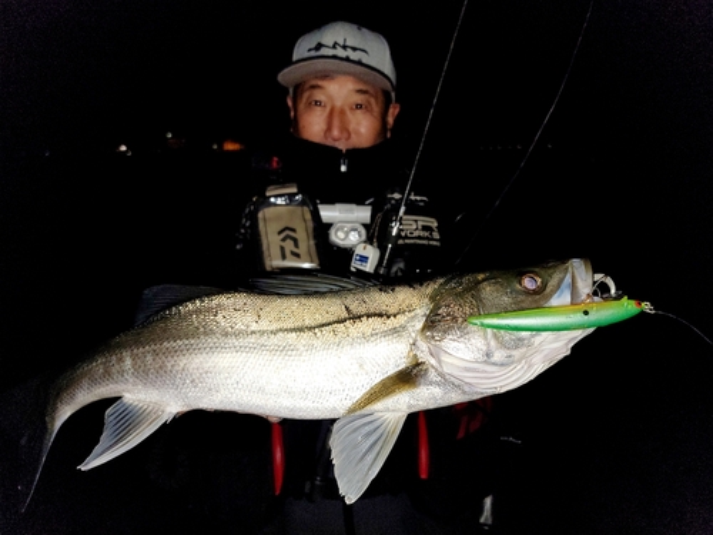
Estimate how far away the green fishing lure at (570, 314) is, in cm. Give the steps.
Endpoints: (476, 325), (648, 303)
Actual span ≈ 13.9 cm
Span in pixels = √((648 − 476)² + (325 − 303)²) = 173 px
Focal length ≈ 570 px
Distance from the camera = focal length × actual span ÷ span in pixels = 570 × 13.9 ÷ 173 = 45.8 cm
